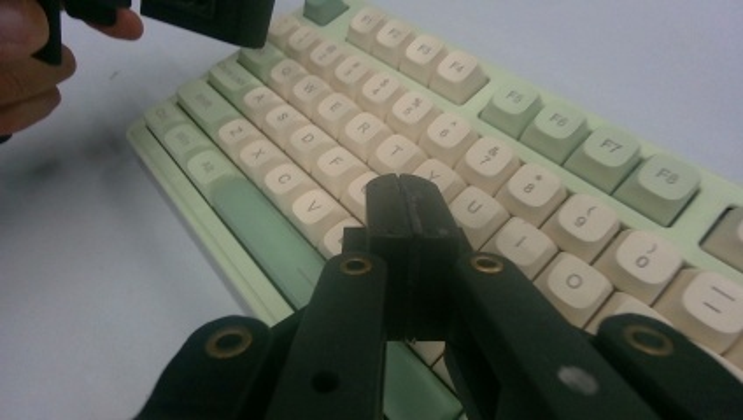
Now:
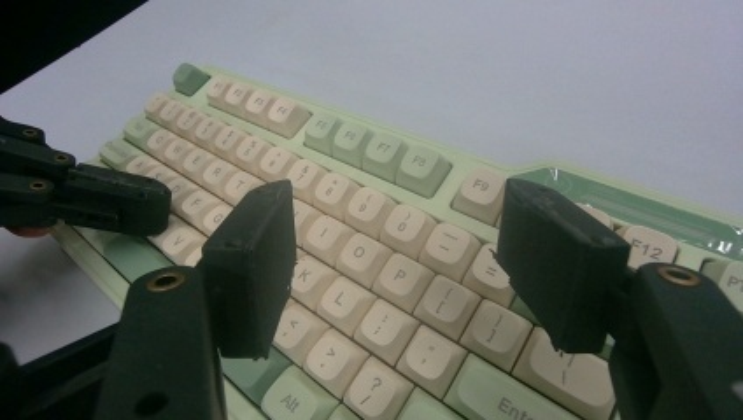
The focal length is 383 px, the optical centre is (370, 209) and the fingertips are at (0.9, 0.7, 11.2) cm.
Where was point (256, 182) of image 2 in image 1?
[420, 154]
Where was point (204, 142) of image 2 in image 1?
[345, 86]
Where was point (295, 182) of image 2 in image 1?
[478, 166]
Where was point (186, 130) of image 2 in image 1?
[322, 66]
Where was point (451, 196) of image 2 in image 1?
[701, 231]
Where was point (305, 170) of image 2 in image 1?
[494, 152]
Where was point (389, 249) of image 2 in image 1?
[614, 286]
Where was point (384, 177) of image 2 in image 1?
[596, 184]
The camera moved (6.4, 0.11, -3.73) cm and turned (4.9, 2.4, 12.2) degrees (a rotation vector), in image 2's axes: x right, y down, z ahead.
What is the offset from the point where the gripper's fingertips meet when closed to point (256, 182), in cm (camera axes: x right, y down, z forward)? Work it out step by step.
Same point in image 1: (420, 154)
Lens distortion: small
Corrected for the turn = (420, 154) rotated by (-4.9, -2.4, -12.2) degrees = (394, 180)
Parallax in x = 394 - 256 = 138 px
Pixels from centre = 394 - 370 = 24 px
Depth = (focal length · move right - pixels from centre · move ahead) / parallax = (383 · 6.4 - 24 · (-3.73)) / 138 = (2451.2 - (-89.52)) / 138 = 2540.72 / 138 = 18.4 cm
Right of the camera = (x - centre x) · depth / focal length = (256 - 370) · 18.4 / 383 = -5.5 cm
Down from the camera = (y - centre y) · depth / focal length = (182 - 209) · 18.4 / 383 = -1.3 cm
From the fingertips = (right, down, depth) - fingertips = (-5.5, -1.3, 18.4) - (0.9, 0.7, 11.2) = (-6.4, -2.0, 7.2) cm
Between the fingers? no
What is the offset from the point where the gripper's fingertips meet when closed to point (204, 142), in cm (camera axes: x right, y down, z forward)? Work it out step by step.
Same point in image 1: (345, 86)
Lens distortion: small
Corrected for the turn = (345, 86) rotated by (-4.9, -2.4, -12.2) degrees = (308, 130)
Parallax in x = 308 - 204 = 104 px
Pixels from centre = 308 - 370 = -62 px
Depth = (focal length · move right - pixels from centre · move ahead) / parallax = (383 · 6.4 - (-62) · (-3.73)) / 104 = (2451.2 - 231.26) / 104 = 2219.94 / 104 = 21.3 cm
Right of the camera = (x - centre x) · depth / focal length = (204 - 370) · 21.3 / 383 = -9.2 cm
Down from the camera = (y - centre y) · depth / focal length = (142 - 209) · 21.3 / 383 = -3.7 cm
From the fingertips = (right, down, depth) - fingertips = (-9.2, -3.7, 21.3) - (0.9, 0.7, 11.2) = (-10.1, -4.4, 10.1) cm
Between the fingers? no
